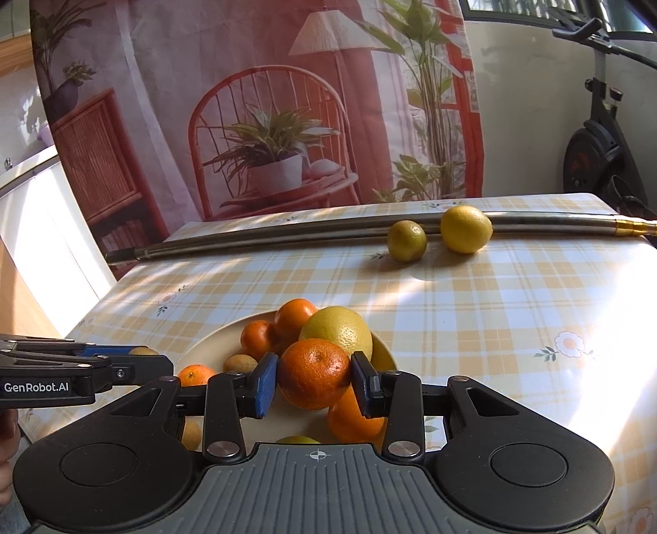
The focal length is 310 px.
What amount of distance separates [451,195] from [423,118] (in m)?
0.277

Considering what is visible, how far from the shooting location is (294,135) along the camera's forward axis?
69.9 cm

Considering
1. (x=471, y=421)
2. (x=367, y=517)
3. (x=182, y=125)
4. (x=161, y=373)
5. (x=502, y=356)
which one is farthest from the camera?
(x=182, y=125)

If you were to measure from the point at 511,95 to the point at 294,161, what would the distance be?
106.3cm

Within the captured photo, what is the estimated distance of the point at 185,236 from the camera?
24.19 inches

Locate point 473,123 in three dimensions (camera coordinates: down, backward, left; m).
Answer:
(-0.537, -0.803, -0.517)

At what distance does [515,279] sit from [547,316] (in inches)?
2.41

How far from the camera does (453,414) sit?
0.075 meters

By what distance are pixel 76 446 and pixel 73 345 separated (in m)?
0.167

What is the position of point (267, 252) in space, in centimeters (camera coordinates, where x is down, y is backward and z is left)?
(-5.0, -44.6, 7.0)

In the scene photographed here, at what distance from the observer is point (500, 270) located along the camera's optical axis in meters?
0.289

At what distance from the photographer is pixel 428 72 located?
0.692 meters

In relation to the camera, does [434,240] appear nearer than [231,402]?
No

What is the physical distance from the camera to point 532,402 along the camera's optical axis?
0.545ft

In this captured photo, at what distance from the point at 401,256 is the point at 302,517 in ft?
1.047

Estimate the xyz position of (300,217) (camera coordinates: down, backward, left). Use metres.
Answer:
(-0.125, -0.539, 0.027)

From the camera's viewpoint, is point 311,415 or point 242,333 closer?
point 311,415

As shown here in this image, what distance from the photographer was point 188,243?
50.5 centimetres

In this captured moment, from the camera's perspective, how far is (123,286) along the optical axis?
0.484 m

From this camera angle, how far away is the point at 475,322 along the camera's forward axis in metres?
0.244

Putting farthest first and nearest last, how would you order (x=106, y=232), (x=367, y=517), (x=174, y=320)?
1. (x=106, y=232)
2. (x=174, y=320)
3. (x=367, y=517)

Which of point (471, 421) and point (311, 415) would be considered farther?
point (311, 415)

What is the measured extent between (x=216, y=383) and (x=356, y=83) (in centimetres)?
81.7
